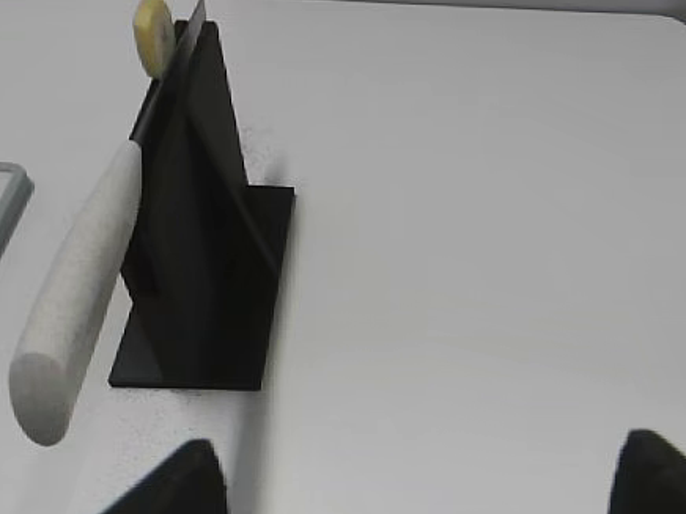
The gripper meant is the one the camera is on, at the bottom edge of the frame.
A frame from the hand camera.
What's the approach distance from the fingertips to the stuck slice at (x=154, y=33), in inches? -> That'd be 10.9 in.
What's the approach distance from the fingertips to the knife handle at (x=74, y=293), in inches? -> That'd be 5.5 in.
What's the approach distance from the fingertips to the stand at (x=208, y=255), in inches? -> That'd be 11.3 in.
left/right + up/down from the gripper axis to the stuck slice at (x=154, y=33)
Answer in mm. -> It's 115 mm to the left and 52 mm up in the gripper's frame.
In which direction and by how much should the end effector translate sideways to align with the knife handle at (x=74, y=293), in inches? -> About 4.4 in to the left, I think.
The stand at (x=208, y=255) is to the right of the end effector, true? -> No.
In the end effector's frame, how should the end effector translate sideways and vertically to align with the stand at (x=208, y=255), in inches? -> The alignment correction needed for the stand at (x=208, y=255) in the gripper's own frame is 4.2 in to the left and 2.2 in down.
